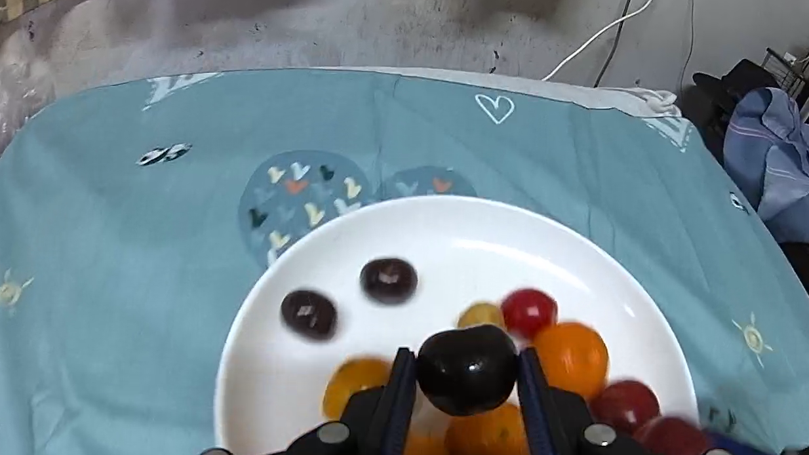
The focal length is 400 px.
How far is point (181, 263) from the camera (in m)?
0.21
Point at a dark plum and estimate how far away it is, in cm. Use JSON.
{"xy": [467, 378], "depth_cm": 10.8}
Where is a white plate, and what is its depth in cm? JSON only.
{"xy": [605, 290], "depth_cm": 25.0}
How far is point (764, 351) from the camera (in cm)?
26.1
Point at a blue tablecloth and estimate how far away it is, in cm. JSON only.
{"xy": [138, 233], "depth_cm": 21.2}
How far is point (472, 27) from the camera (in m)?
0.82
